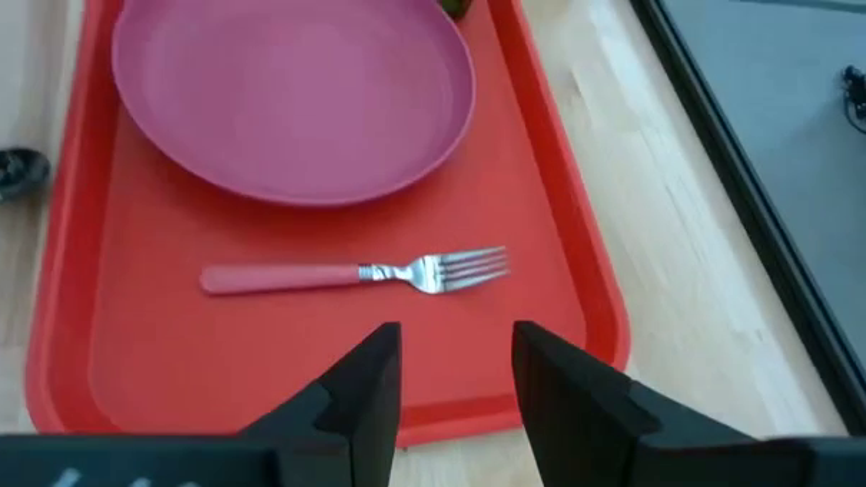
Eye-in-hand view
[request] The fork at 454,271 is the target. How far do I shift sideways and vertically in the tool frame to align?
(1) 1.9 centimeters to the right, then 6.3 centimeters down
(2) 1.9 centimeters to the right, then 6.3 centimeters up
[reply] 1
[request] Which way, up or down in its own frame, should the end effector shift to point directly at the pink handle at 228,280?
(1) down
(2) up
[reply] 1
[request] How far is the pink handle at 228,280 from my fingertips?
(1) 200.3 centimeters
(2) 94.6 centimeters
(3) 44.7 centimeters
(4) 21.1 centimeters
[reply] 4
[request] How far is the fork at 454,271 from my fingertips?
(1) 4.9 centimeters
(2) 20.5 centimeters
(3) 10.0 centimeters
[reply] 2
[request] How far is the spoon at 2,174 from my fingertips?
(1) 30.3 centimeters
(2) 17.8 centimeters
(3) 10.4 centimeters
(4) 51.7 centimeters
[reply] 1
